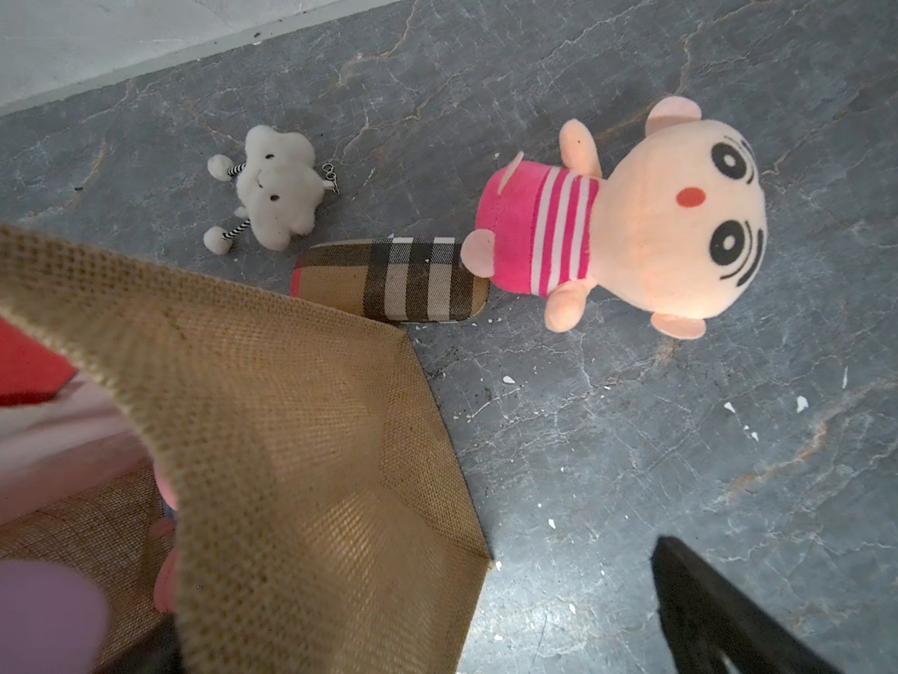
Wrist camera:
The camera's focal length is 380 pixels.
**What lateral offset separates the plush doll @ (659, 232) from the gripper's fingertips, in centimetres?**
Right 10.1 centimetres

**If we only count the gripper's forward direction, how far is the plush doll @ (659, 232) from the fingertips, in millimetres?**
152 millimetres

